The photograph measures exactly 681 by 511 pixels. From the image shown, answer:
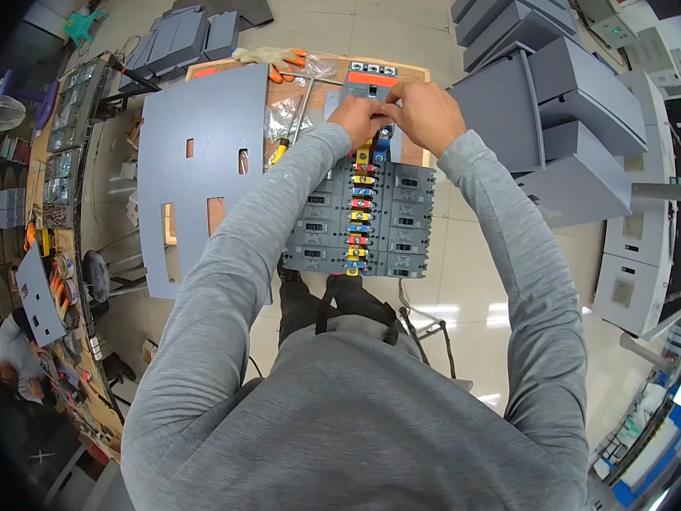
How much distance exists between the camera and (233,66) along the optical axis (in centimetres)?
52.3

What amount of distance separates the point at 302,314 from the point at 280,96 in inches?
22.59

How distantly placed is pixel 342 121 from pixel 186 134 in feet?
1.564

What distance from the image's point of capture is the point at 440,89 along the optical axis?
0.260 m

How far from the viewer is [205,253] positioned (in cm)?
27.2

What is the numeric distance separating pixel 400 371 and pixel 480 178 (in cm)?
24.7

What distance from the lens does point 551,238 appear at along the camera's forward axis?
218mm

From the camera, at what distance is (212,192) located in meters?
0.583

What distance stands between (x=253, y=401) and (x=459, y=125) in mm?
353

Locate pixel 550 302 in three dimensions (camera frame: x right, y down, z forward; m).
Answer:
(0.215, 0.051, 0.203)

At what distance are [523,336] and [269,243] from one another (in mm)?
314

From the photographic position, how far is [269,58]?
520mm

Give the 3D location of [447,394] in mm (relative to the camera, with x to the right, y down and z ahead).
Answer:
(114, 155, 242)

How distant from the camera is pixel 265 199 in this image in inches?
11.96

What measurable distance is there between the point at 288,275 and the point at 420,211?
0.849 metres

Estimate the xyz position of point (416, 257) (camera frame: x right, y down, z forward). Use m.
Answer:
(0.152, 0.005, 0.514)

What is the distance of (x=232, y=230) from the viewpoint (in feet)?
0.944

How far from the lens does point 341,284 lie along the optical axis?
3.670 feet
